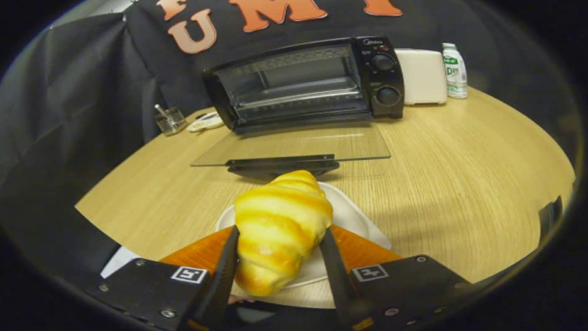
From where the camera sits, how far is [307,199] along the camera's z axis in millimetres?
136

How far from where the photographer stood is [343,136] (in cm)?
33.6

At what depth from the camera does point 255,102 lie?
1.276ft

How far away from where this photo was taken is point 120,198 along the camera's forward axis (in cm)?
35.3

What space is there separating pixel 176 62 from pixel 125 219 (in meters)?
0.97

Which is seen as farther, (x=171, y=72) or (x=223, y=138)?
(x=171, y=72)

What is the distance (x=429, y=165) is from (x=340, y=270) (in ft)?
0.72

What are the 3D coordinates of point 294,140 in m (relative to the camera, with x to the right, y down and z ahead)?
(0.002, -0.051, 0.363)

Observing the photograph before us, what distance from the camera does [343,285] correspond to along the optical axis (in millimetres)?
74

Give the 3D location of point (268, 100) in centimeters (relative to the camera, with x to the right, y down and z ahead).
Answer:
(-5.0, -14.6, 38.1)

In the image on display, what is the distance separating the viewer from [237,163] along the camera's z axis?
0.885ft

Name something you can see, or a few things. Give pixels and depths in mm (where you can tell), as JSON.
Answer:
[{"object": "black toaster oven", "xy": [308, 84]}, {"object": "wooden table", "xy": [465, 187]}, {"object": "golden croissant", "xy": [280, 227], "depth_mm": 117}, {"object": "small white-and-green bottle", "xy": [455, 71]}, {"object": "white plate", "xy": [354, 214], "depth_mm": 196}, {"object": "small glass jar", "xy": [170, 120]}]

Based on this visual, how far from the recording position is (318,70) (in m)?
0.45

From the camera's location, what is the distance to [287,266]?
10.5 centimetres

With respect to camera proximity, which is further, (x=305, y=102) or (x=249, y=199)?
(x=305, y=102)

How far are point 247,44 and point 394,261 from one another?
0.94 meters

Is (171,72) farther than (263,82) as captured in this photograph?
Yes

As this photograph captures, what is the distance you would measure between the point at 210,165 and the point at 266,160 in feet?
0.45
